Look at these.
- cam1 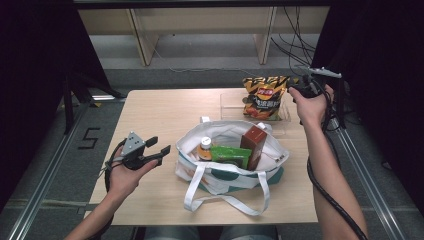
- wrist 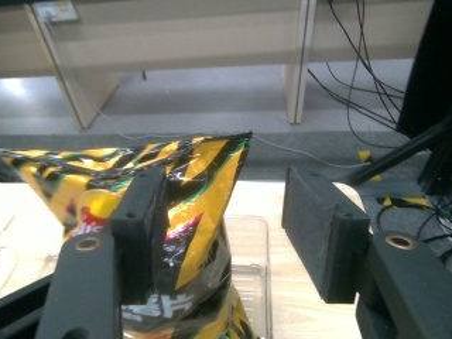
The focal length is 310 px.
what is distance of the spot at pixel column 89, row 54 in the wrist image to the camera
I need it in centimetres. 142.1 centimeters
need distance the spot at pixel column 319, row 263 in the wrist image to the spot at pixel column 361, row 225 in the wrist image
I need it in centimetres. 1.6 centimeters
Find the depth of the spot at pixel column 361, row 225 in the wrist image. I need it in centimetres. 7.2 centimeters
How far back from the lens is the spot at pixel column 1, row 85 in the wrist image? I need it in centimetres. 220.1 centimeters
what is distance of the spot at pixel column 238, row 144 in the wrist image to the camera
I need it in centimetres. 15.4 centimeters
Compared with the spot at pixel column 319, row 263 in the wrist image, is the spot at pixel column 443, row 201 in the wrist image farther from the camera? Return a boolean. true
